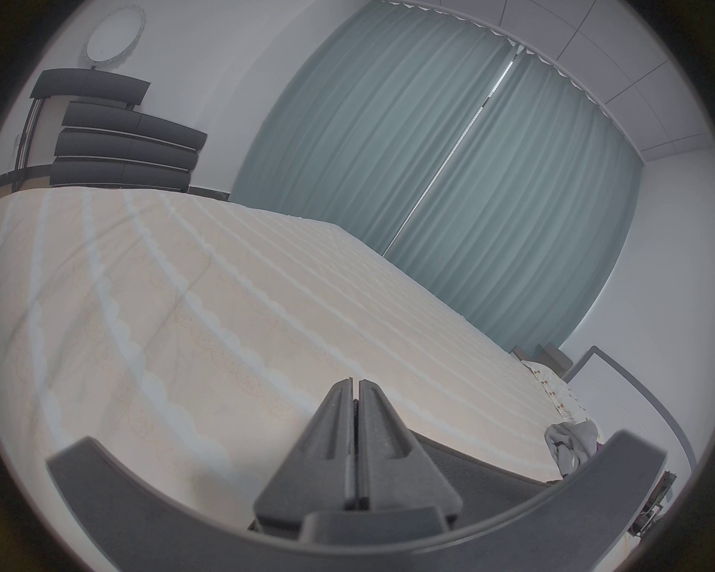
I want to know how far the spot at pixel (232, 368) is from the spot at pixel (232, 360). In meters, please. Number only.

0.008

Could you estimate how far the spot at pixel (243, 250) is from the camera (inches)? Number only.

11.2

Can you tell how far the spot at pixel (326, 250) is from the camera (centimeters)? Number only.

55.3

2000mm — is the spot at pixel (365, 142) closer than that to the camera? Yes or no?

Yes.

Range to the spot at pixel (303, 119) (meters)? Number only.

1.300

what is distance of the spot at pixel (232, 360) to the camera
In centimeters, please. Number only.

13.6

